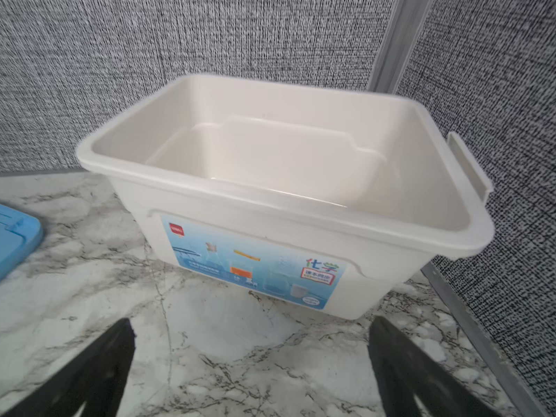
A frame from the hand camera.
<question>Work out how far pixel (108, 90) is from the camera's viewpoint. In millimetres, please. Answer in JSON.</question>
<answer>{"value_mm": 387}</answer>
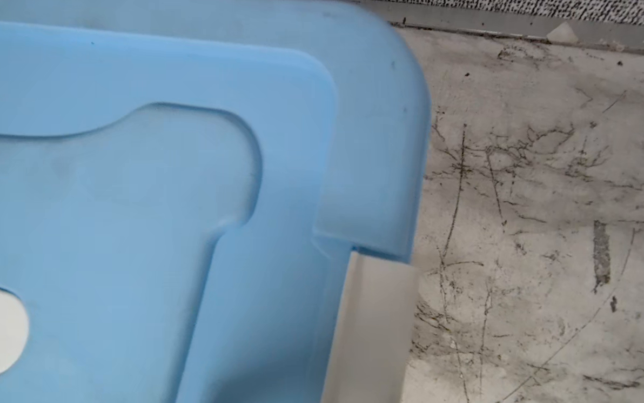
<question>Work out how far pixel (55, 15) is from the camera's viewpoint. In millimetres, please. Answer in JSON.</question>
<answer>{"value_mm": 126}</answer>
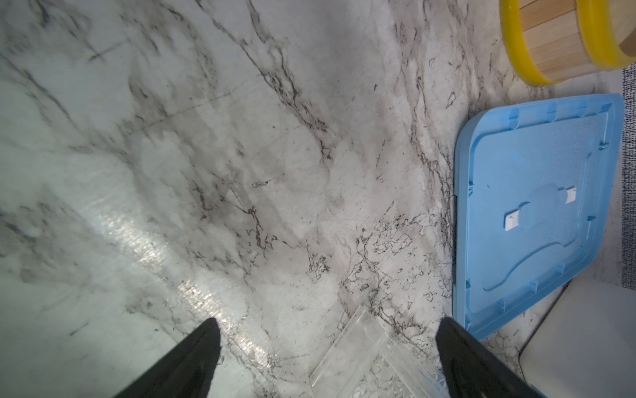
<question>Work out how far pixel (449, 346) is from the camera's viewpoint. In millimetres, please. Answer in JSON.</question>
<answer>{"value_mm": 83}</answer>
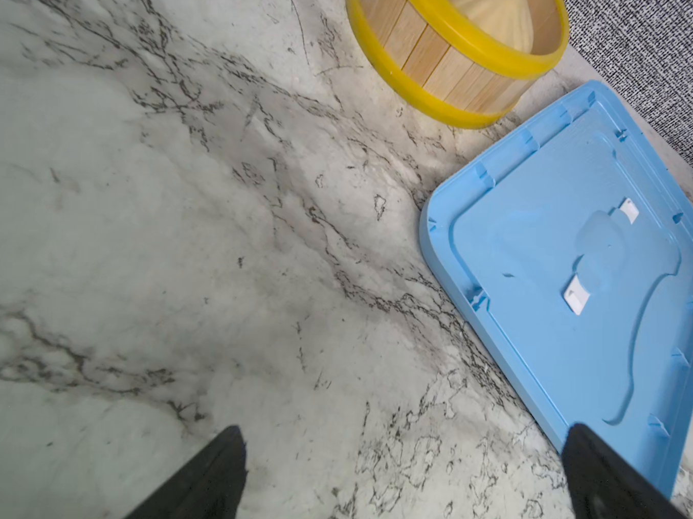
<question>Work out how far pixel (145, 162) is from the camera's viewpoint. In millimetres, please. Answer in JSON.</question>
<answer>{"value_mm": 175}</answer>
